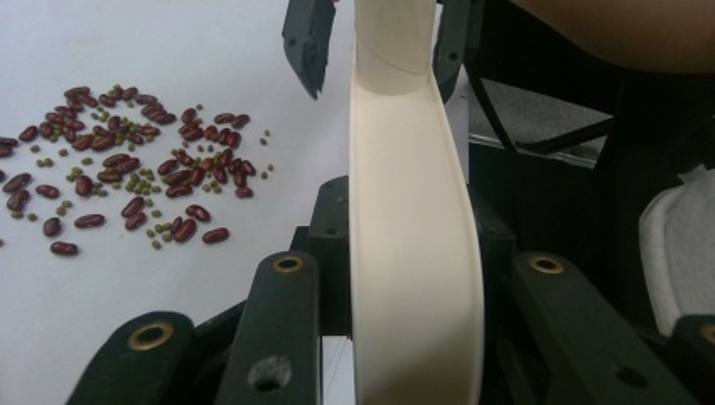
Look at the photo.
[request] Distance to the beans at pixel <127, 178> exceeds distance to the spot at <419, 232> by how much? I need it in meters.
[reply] The beans at pixel <127, 178> sits 0.169 m further back.
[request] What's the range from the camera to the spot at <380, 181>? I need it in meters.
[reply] 0.083 m.
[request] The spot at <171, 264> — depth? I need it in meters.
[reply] 0.210 m from the camera.
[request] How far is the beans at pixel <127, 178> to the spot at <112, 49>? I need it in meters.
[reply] That's roughly 0.169 m.
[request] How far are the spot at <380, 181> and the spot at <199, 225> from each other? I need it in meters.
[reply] The distance is about 0.180 m.
